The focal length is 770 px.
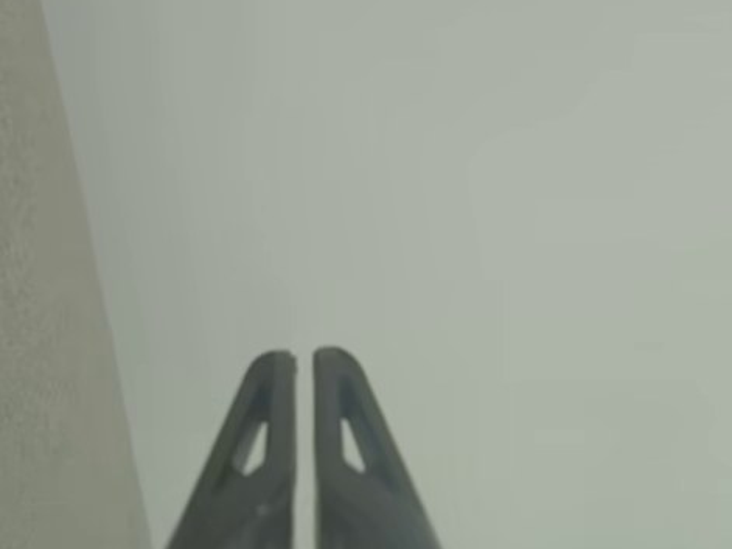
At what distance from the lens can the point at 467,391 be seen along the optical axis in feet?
2.518

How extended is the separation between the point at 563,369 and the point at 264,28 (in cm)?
42.6

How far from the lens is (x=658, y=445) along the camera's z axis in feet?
2.649

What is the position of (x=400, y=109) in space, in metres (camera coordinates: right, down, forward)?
(0.025, -0.130, 0.610)

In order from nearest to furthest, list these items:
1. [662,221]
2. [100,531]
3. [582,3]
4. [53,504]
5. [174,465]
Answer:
1. [53,504]
2. [100,531]
3. [582,3]
4. [662,221]
5. [174,465]

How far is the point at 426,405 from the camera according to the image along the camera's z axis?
2.545 ft

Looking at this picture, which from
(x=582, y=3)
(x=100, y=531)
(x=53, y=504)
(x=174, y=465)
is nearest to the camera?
(x=53, y=504)

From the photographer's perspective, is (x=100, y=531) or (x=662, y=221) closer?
(x=100, y=531)

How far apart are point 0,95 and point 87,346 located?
13.7 centimetres

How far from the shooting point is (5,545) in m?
0.282

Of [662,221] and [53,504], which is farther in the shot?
[662,221]

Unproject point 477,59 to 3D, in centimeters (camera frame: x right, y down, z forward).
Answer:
(8.3, -16.3, 59.1)

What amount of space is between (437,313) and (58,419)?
17.04 inches

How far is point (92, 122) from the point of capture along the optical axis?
23.89 inches

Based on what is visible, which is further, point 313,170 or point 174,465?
point 174,465

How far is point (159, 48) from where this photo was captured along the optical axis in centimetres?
57.9

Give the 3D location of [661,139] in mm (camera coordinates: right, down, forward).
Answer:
(236, -109, 629)

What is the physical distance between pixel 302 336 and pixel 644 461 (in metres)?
0.400

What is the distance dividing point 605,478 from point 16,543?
2.240ft

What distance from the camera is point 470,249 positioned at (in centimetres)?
68.0

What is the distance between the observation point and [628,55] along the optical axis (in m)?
0.591

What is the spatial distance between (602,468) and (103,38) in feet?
2.130

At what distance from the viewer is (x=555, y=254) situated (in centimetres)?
68.6
